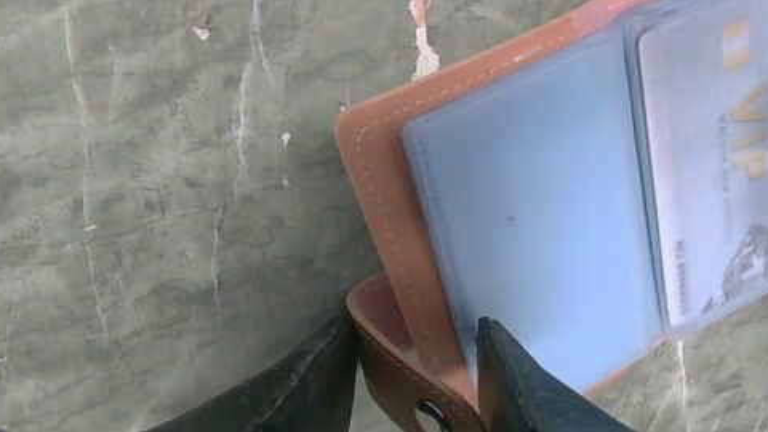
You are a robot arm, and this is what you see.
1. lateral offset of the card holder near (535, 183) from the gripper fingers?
Right by 0.020 m.
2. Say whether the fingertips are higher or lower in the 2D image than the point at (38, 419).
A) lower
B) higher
B
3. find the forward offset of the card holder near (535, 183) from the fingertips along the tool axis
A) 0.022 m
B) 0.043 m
A
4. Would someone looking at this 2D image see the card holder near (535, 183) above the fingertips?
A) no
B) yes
B
